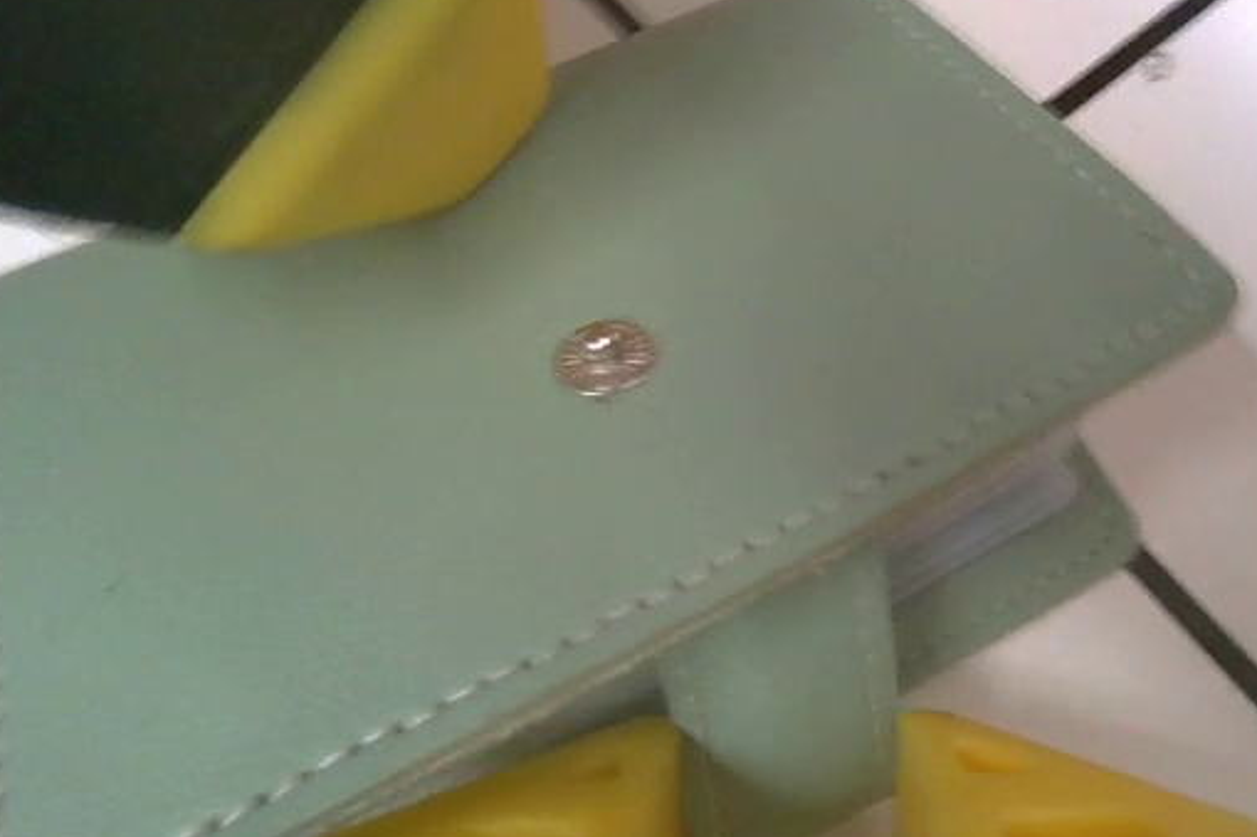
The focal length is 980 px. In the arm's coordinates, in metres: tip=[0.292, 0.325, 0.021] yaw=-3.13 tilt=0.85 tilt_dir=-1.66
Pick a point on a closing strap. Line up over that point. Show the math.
Closing strap: at (774, 707)
Where the gripper would land: (793, 767)
Offset right in the picture ≈ -0.004 m
Offset up in the picture ≈ 0.005 m
Picture right, in the arm's axes = (cos(yaw), sin(yaw)) = (cos(-3.13), sin(-3.13)) = (-1.000, -0.012)
Picture up, in the arm's axes = (-sin(yaw), cos(yaw)) = (0.012, -1.000)
Move = offset right × picture right + offset up × picture up = -0.004 × (-1.000, -0.012) + 0.005 × (0.012, -1.000) = (0.004, -0.005) m
Goal = tip + move = (0.292, 0.325) + (0.004, -0.005) = (0.296, 0.320) m
Length of the move = √(0.004² + (-0.005)²) = 0.006 m
Lined up before moving (within 0.02 m)? 0.006 < 0.02, so yes
